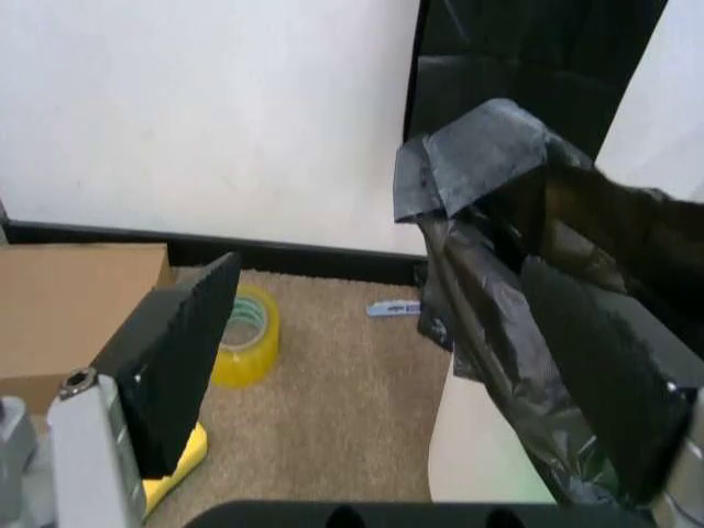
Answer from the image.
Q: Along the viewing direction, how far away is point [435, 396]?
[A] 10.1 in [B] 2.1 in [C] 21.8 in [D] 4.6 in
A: [C] 21.8 in
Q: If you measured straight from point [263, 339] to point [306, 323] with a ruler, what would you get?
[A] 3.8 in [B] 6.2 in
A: [A] 3.8 in
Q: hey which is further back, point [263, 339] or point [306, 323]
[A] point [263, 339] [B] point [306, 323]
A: [B] point [306, 323]
